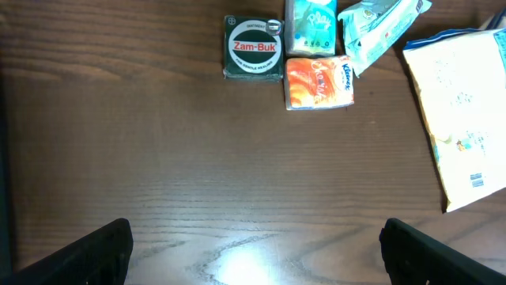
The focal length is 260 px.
the teal pouch near 378,20 approach depth from the fingertips: 225 mm.
left or right from the jaws to the teal pouch near 378,20: Right.
tool tip to the barcode near 477,180: 375 mm.
